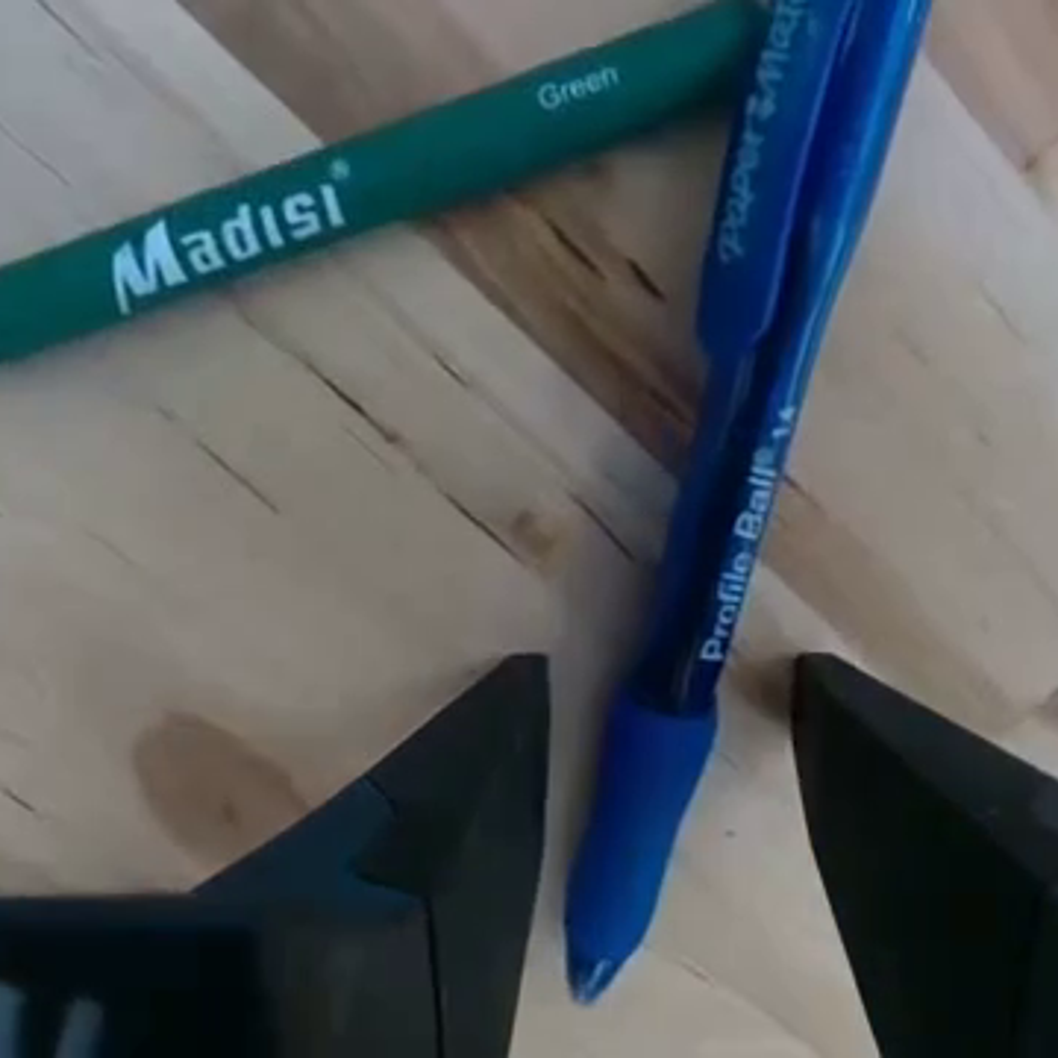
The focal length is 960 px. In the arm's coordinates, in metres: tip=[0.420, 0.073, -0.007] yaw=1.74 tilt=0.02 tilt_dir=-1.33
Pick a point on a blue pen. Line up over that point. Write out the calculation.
Blue pen: at (739, 504)
Where the gripper would land: (683, 694)
Gap right in the image ≈ 0.004 m
Gap up in the image ≈ 0.026 m
Image right, in the arm's axes = (cos(yaw), sin(yaw)) = (cos(1.74), sin(1.74)) = (-0.168, 0.986)
Image up, in the arm's axes = (-sin(yaw), cos(yaw)) = (-0.986, -0.168)
Move = gap right · image right + gap up · image up = 0.004 · (-0.168, 0.986) + 0.026 · (-0.986, -0.168) = (-0.026, 0.000) m
New position = tip + move = (0.420, 0.073) + (-0.026, 0.000) = (0.394, 0.073) m
Length of the move = √((-0.026)² + 0.000²) = 0.026 m
Lined up before moving (within 0.02 m)? 0.026 ≥ 0.02, so no
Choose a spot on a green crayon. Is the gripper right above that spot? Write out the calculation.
Green crayon: at (295, 218)
Where the gripper would land: (683, 694)
Gap right in the image ≈ -0.037 m
Gap up in the image ≈ 0.052 m
Image right, in the arm's axes = (cos(yaw), sin(yaw)) = (cos(1.74), sin(1.74)) = (-0.168, 0.986)
Image up, in the arm's axes = (-sin(yaw), cos(yaw)) = (-0.986, -0.168)
Move = gap right · image right + gap up · image up = -0.037 · (-0.168, 0.986) + 0.052 · (-0.986, -0.168) = (-0.045, -0.045) m
New position = tip + move = (0.420, 0.073) + (-0.045, -0.045) = (0.375, 0.028) m
Length of the move = √((-0.045)² + (-0.045)²) = 0.064 m
Lined up (within 0.02 m)? 0.064 ≥ 0.02, so no
